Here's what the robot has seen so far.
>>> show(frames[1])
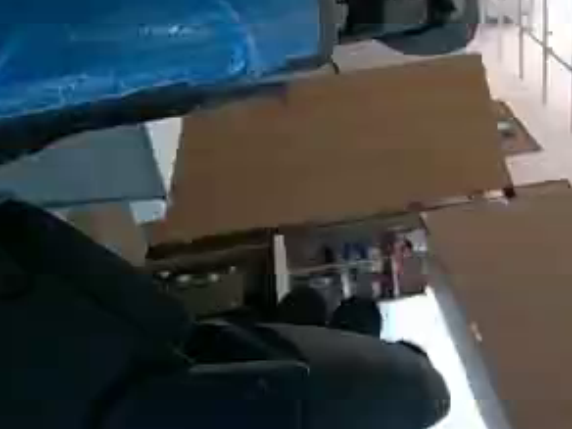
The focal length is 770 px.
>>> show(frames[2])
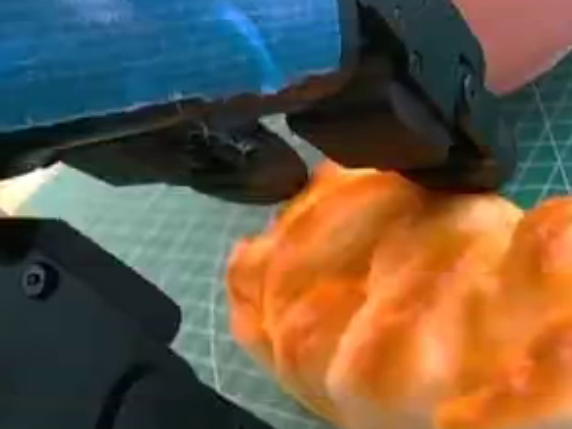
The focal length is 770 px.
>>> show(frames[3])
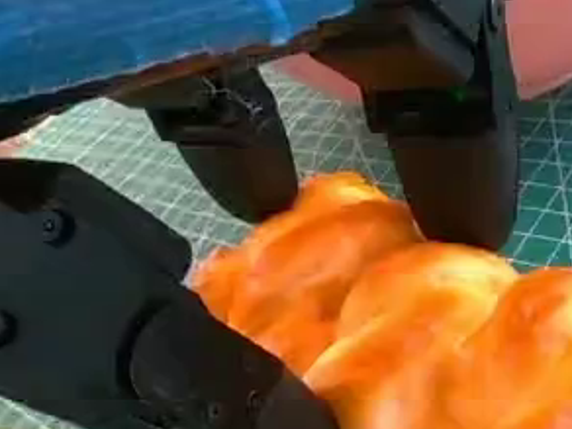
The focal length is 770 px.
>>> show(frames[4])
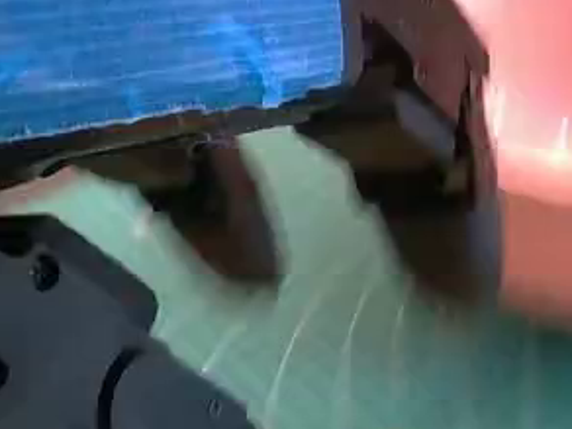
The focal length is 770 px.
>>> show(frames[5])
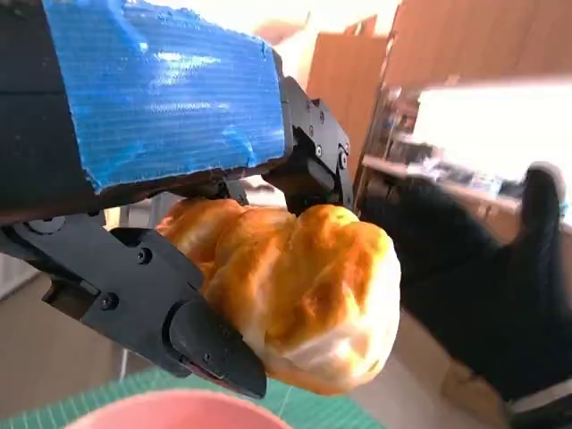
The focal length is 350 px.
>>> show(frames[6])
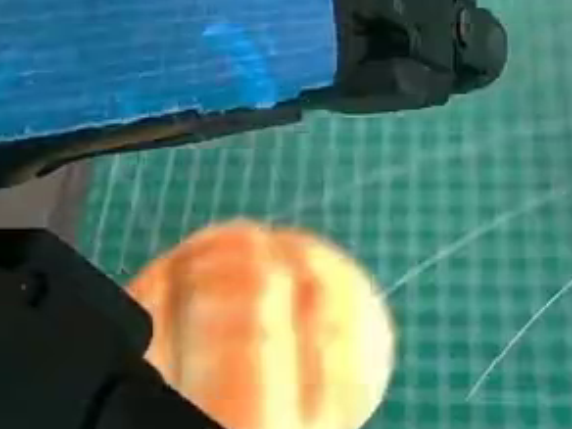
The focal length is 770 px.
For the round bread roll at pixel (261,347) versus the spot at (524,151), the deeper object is the spot at (524,151).
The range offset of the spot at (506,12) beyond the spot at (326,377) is 0.10 metres.
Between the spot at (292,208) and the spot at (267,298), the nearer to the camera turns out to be the spot at (267,298).
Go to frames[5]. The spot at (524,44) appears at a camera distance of 1.90 metres.
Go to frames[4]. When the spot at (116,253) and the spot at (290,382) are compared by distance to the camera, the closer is the spot at (290,382).
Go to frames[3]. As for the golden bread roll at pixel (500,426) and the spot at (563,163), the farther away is the spot at (563,163).
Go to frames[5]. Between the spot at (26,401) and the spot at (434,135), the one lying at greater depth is the spot at (434,135).
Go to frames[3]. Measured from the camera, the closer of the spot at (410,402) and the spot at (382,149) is the spot at (410,402).
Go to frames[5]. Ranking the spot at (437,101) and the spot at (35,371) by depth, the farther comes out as the spot at (437,101).
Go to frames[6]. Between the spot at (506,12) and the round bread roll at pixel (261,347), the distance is 0.18 metres.
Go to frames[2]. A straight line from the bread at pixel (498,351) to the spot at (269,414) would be 0.09 metres long.
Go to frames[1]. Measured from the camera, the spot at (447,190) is 3.33 metres away.
